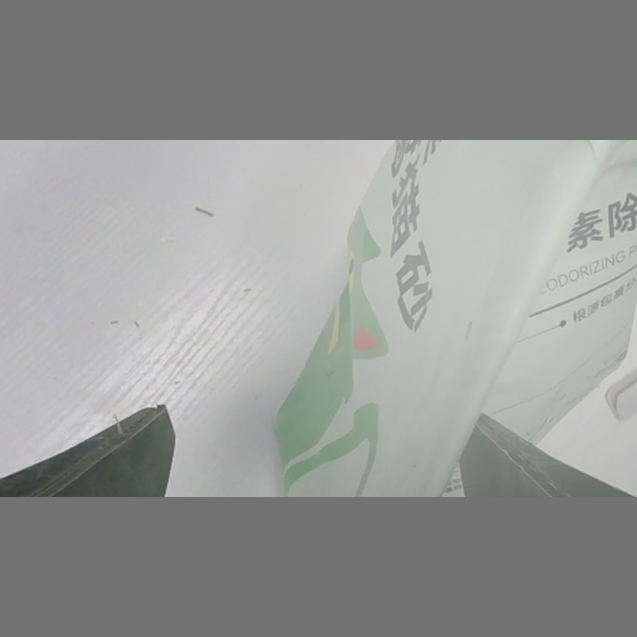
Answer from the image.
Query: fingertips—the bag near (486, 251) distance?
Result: 5.8 cm
